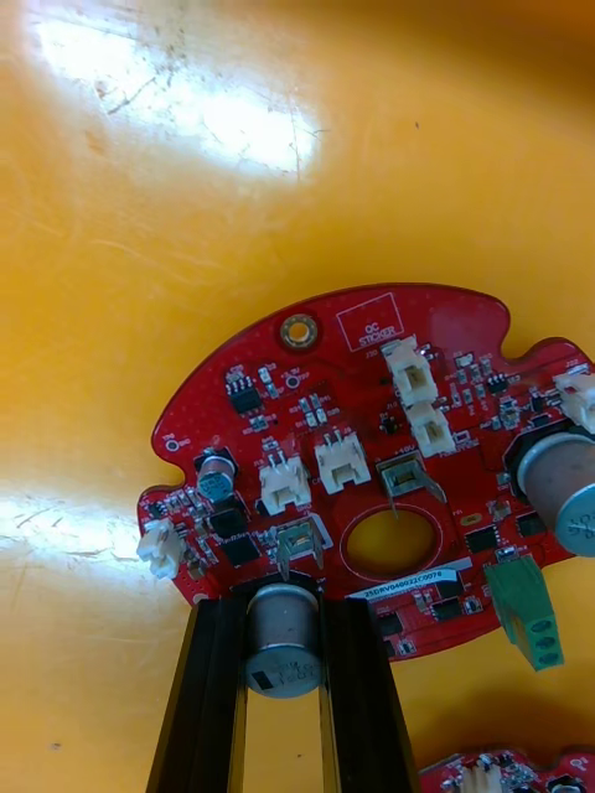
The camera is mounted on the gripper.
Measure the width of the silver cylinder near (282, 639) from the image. ~0.014 m
